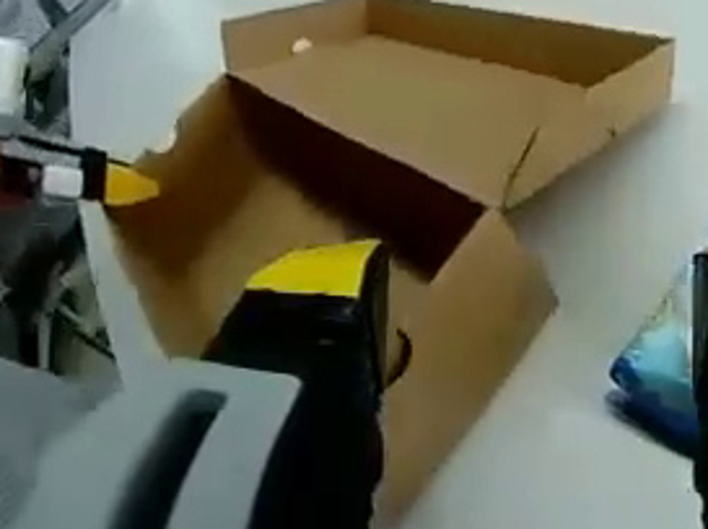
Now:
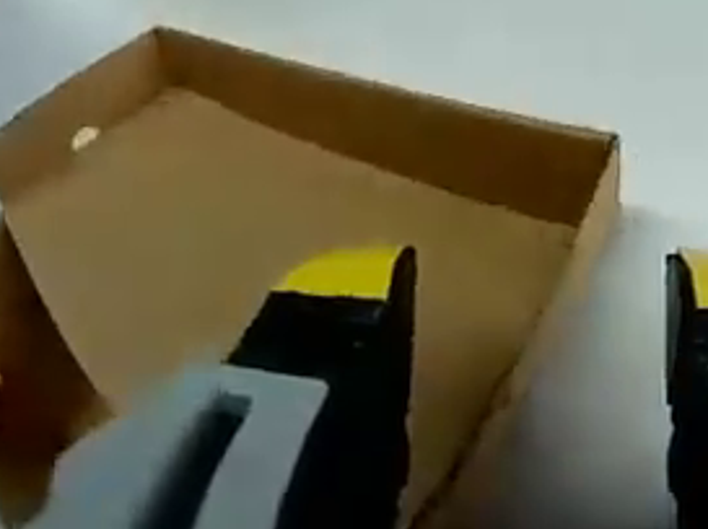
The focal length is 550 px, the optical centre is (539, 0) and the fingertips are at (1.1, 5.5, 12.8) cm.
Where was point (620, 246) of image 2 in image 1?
[668, 120]
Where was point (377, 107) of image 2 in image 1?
[516, 30]
